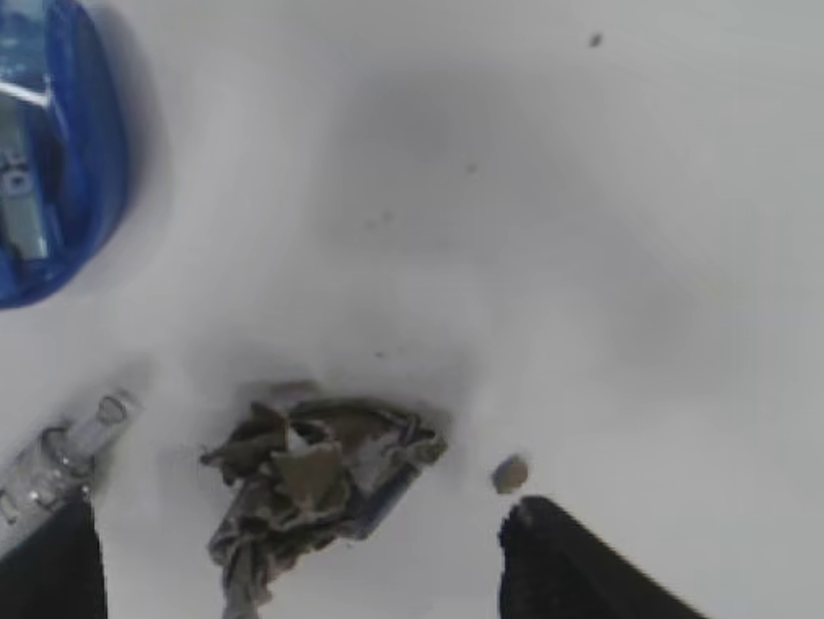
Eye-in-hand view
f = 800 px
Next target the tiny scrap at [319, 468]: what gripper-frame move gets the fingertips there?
right 0.3 centimeters, up 0.7 centimeters, forward 0.4 centimeters
